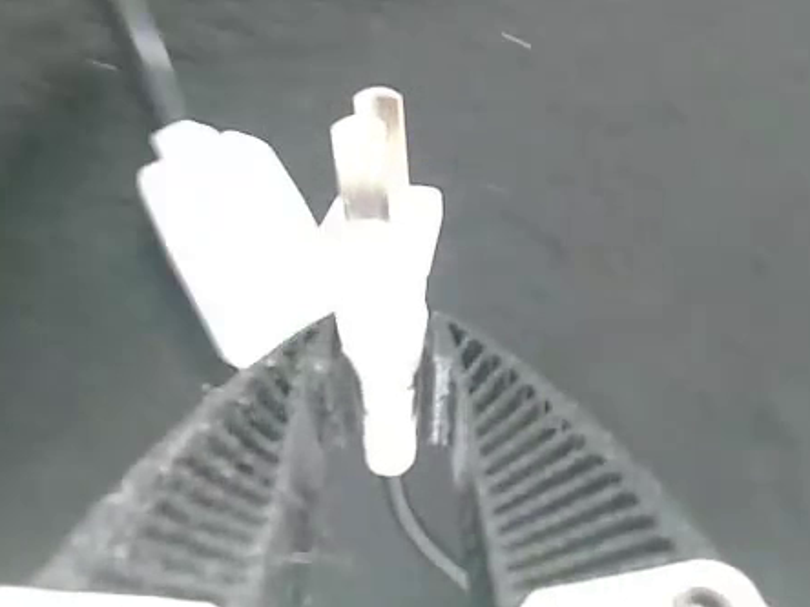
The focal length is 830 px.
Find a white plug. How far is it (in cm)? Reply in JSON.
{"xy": [232, 219], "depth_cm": 18.9}
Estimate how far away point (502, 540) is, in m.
0.09
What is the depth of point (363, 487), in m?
0.20
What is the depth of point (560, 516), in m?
0.09
